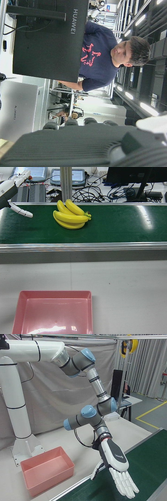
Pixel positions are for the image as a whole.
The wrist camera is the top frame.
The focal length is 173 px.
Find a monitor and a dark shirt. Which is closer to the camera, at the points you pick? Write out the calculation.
Monitor: pixel (50, 36), depth: about 75.6 cm
Dark shirt: pixel (100, 58), depth: about 106.1 cm
Compare the depths: 75.6 < 106.1
Answer: monitor
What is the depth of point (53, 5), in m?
0.749
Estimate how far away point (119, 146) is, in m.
0.082
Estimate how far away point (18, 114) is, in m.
0.837
